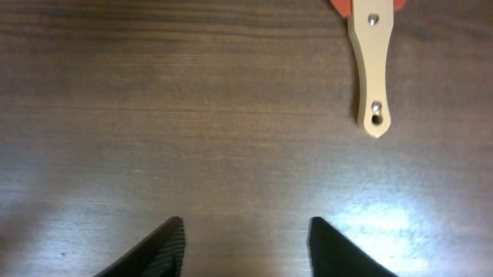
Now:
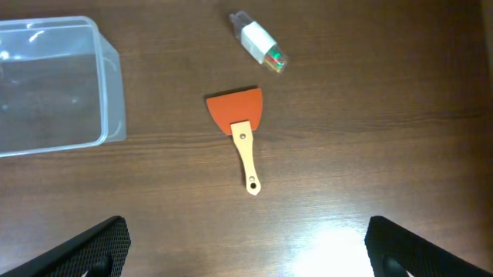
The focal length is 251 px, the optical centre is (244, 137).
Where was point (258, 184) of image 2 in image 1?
[387, 118]
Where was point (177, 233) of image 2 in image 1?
[226, 186]
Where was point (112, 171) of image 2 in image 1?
[122, 69]
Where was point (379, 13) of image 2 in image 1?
out of view
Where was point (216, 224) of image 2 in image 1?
[293, 180]
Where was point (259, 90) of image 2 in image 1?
out of view
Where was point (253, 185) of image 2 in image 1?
[375, 120]
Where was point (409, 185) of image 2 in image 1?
out of view
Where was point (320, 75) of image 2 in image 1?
out of view
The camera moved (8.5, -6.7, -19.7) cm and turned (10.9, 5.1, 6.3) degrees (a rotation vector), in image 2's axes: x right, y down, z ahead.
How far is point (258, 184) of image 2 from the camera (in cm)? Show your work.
In image 1: (387, 118)
Lens distortion: small
With the camera's turn undone = (387, 118) rotated by (-10.9, -5.1, -6.3) degrees = (358, 152)
Shift in x = 358 - 258 = 100 px
Pixels from centre = 358 - 244 = 114 px
Depth = (focal length * move right - pixels from centre * move ahead) / shift = (251 * 8.5 - 114 * (-19.7)) / 100 = (2133.5 - (-2245.8)) / 100 = 4379.3 / 100 = 43.8 cm
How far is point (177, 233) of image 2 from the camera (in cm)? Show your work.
In image 1: (226, 186)
Lens distortion: small
With the camera's turn undone = (226, 186) rotated by (-10.9, -5.1, -6.3) degrees = (210, 242)
Shift in x = 210 - 177 = 33 px
Pixels from centre = 210 - 244 = -34 px
Depth = (focal length * move right - pixels from centre * move ahead) / shift = (251 * 8.5 - (-34) * (-19.7)) / 33 = (2133.5 - 669.8) / 33 = 1463.7 / 33 = 44.4 cm
